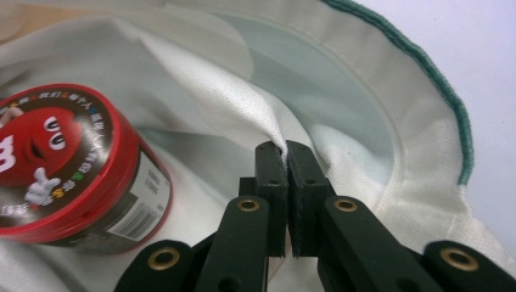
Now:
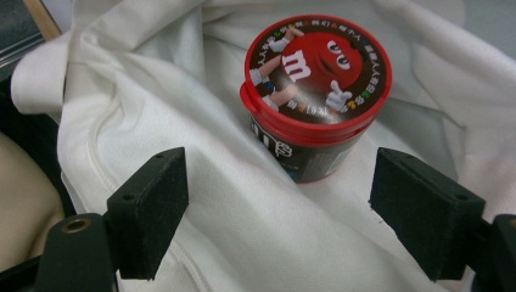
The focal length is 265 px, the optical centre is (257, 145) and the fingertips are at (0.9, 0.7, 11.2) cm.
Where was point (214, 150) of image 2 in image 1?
out of view
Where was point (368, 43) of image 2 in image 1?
[98, 110]
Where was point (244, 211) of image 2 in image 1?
out of view
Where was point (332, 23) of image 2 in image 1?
[63, 93]
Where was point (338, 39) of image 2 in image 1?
[61, 113]
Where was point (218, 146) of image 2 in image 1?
out of view
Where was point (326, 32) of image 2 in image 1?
[51, 106]
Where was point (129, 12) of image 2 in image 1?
out of view
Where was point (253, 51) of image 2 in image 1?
out of view
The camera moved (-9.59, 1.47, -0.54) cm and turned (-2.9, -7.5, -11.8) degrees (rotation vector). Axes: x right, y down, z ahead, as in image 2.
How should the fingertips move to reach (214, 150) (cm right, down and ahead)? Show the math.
Match in image 1: out of view, so can't triangulate
Depth by eye ≈ 10.3 cm
Right of the camera = (x - centre x) × depth / focal length = (214 - 257) × 10.3 / 265 = -1.7 cm
Down from the camera = (y - centre y) × depth / focal length = (150 - 145) × 10.3 / 265 = 0.2 cm
From the fingertips = (right, down, depth) - fingertips = (-1.7, 0.2, 10.3) - (0.9, 0.7, 11.2) = (-2.6, -0.5, -0.9) cm
Between the fingers? maybe
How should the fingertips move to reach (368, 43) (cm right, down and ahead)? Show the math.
Match in image 1: (98, 110)
Lens distortion: small
Without the rotation = (98, 110) rotated by (2.9, 7.5, 11.8) degrees = (151, 72)
Disparity in x = 151 - 368 = -217 px
Pixels from centre = 151 - 257 = -106 px
Depth = (focal length × move right - pixels from centre × move ahead) / disparity = (265 × (-9.59) - (-106) × (-0.54)) / (-217) = (-2541.35 - 57.24) / (-217) = -2598.59 / (-217) = 12.0 cm
Right of the camera = (x - centre x) × depth / focal length = (368 - 257) × 12.0 / 265 = 5.0 cm
Down from the camera = (y - centre y) × depth / focal length = (43 - 145) × 12.0 / 265 = -4.6 cm
From the fingertips = (right, down, depth) - fingertips = (5.0, -4.6, 12.0) - (0.9, 0.7, 11.2) = (4.1, -5.3, 0.8) cm
Between the fingers? no
